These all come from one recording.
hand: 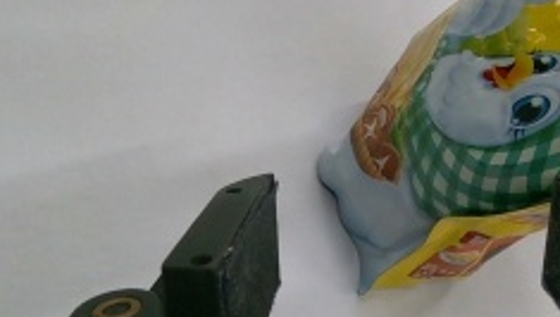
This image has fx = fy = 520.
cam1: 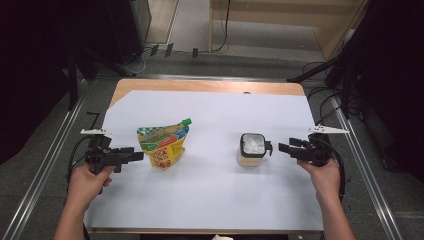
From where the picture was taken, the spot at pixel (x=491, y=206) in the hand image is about 0.121 meters away.
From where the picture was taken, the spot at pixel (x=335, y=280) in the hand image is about 0.171 meters away.
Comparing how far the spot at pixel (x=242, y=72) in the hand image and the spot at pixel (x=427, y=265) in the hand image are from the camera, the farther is the spot at pixel (x=242, y=72) in the hand image.
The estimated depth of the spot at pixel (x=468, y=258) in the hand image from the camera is 0.153 meters.
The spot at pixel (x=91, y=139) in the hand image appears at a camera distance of 0.165 meters.
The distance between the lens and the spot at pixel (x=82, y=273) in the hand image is 0.145 meters.
